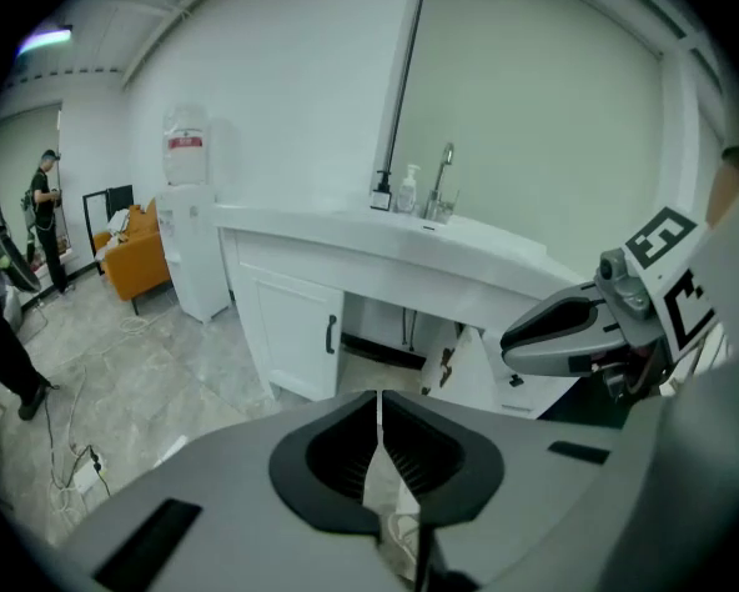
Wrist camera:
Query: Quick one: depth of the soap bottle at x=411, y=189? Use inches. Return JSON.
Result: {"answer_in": 23.6}
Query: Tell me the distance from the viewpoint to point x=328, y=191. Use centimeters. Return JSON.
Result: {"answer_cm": 76.6}
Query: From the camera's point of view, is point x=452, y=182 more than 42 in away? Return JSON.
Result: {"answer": false}
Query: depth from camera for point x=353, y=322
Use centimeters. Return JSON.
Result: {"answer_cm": 106.7}
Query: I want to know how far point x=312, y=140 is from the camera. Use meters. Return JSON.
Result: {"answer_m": 0.684}
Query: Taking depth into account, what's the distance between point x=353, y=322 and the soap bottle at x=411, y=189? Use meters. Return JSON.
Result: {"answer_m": 0.740}
